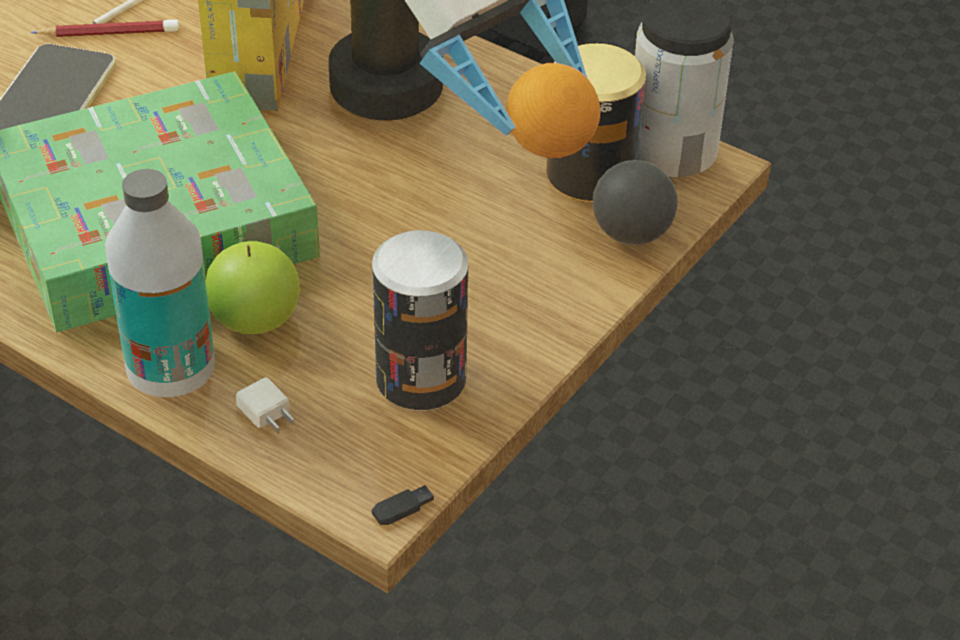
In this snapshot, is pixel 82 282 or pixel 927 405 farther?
pixel 927 405

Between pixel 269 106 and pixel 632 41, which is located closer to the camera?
pixel 269 106

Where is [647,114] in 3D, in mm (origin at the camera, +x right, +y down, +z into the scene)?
(135, -166, 1456)

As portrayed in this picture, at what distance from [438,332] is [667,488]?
118.5cm

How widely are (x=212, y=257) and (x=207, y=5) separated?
0.779 ft

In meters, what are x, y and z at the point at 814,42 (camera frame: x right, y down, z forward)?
(0.575, -0.477, 3.104)

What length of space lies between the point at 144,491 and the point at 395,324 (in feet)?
3.933

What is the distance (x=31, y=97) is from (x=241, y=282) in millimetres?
354

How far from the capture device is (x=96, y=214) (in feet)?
4.485

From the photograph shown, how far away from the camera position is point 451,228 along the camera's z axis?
1445mm

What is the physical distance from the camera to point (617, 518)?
2.339 m

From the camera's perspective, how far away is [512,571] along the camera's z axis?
2.274 meters

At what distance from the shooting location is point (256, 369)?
1329 mm

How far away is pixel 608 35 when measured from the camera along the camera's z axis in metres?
3.108

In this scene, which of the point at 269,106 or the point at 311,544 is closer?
the point at 311,544

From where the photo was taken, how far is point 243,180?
1.399 m

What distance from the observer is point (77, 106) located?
1536mm
